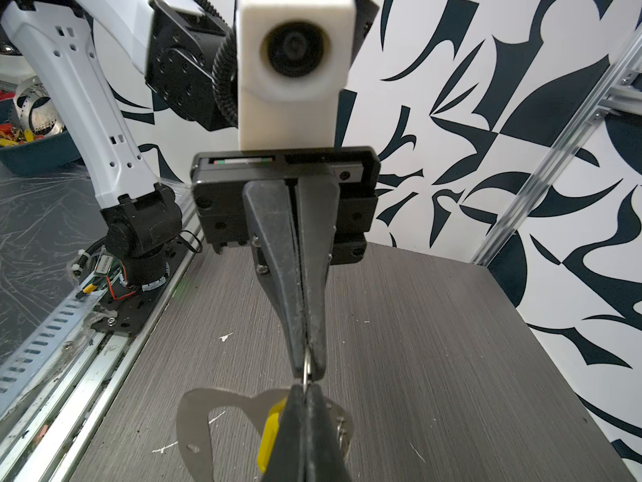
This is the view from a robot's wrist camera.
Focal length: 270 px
Prompt: I'd like to know which is nearer the camera: point column 336, row 58 or point column 162, row 251.
Response: Point column 336, row 58.

Prompt: What's the camera's distance to point column 287, row 454? Roughly is fine.
Response: 64 millimeters.

Prompt: Okay, point column 81, row 278 versus point column 616, row 381: which one's closer to the camera?
Response: Point column 81, row 278.

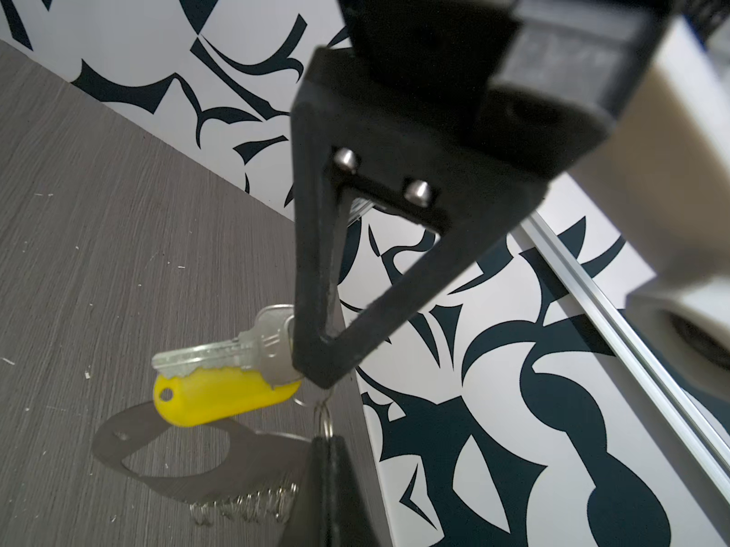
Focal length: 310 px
Prompt: I'd like to know which is nearer the camera: point column 544, row 340 or the yellow tag located at column 219, row 397.
Response: The yellow tag located at column 219, row 397.

Prompt: What's the camera's distance to the table located at column 30, row 238? Roughly is fine.
Response: 280 millimeters.

Prompt: Okay, the keys located at column 237, row 363 versus point column 446, row 167: which one's closer to the camera?
Response: Point column 446, row 167.

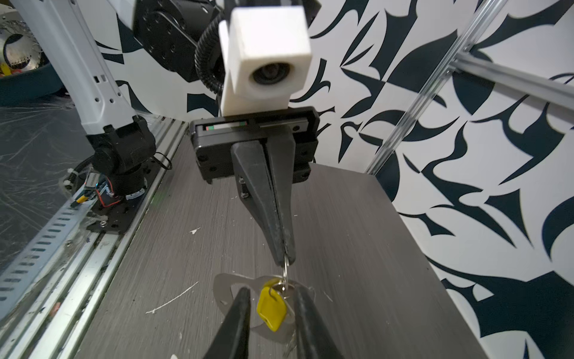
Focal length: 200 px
Prompt: I'd like to know which is nearer the camera: point column 450, row 125 or point column 325, row 310.
Response: Point column 325, row 310.

Prompt: What's the camera's distance to point column 88, row 281? Roughly is fine.
Response: 302 millimeters.

Prompt: Okay, point column 446, row 331 versus point column 361, row 75: which one's closer to the camera?
Response: Point column 446, row 331.

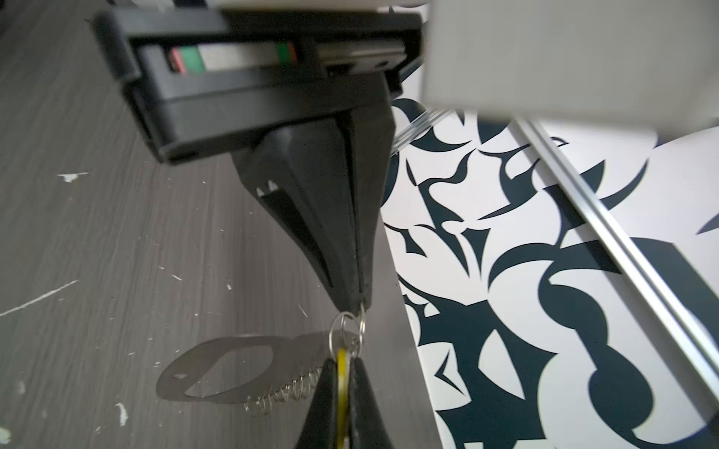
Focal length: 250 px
Prompt: I'd like to know which is nearer the camera: point column 532, row 427 or point column 480, row 239.
Response: Point column 532, row 427.

Prompt: What's the camera's distance to point column 627, row 362? Roughly is fine.
Response: 403 millimeters.

Prompt: Okay, point column 281, row 414 versus point column 417, row 268: which one's closer to the camera?
Response: Point column 281, row 414.

